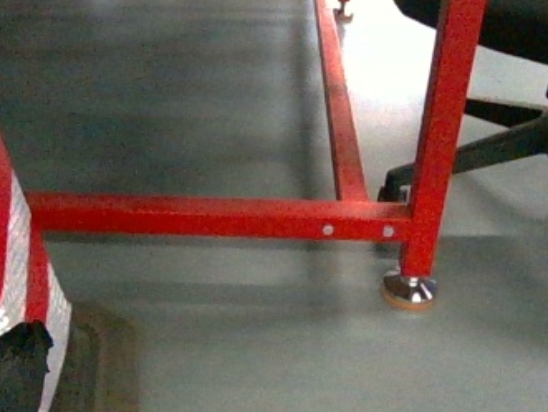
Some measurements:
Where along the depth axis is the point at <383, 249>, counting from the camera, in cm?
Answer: That's 107.7 centimetres.
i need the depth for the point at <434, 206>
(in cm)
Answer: Somewhere near 87.9 centimetres.
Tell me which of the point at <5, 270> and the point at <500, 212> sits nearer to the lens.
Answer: The point at <5, 270> is closer.
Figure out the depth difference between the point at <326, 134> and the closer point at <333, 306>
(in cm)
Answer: The point at <326, 134> is 44.6 centimetres farther back.
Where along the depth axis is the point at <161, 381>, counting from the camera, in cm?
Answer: I'd say 83.0 centimetres.
